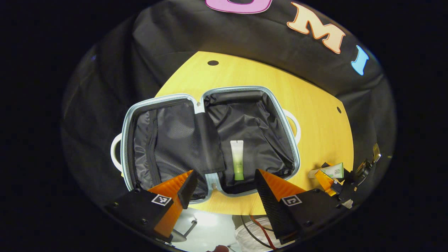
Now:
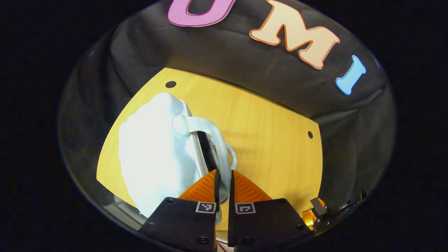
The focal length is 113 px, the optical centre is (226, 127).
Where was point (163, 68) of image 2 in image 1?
[197, 51]
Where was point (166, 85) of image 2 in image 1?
[209, 63]
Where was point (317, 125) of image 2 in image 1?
[341, 102]
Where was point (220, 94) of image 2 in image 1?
[263, 72]
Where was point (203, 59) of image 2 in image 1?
[243, 42]
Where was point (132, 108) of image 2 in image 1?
[174, 84]
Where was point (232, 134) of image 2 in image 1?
[284, 105]
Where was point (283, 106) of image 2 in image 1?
[313, 85]
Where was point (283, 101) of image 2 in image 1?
[313, 81]
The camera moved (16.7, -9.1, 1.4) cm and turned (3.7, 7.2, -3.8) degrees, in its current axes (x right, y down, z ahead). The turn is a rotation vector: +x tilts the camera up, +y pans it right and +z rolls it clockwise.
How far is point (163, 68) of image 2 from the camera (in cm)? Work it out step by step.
Match in image 1: (197, 51)
Lens distortion: too large to triangulate
Estimated depth: about 51.9 cm
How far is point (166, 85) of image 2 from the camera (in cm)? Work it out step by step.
Match in image 1: (209, 63)
Lens distortion: too large to triangulate
Estimated depth: about 46.3 cm
